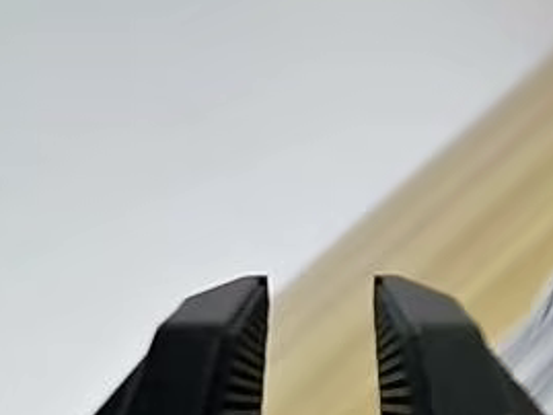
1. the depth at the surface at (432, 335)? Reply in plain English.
Around 7.3cm.
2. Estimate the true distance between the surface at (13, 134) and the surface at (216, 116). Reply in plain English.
Estimated: 21.5cm.
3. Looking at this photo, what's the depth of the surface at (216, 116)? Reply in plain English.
The surface at (216, 116) sits about 71.2cm away.
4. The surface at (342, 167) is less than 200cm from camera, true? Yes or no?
Yes
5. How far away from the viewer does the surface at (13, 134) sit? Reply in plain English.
The camera is 67.4cm from the surface at (13, 134).
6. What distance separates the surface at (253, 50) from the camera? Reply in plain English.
About 71.6cm.
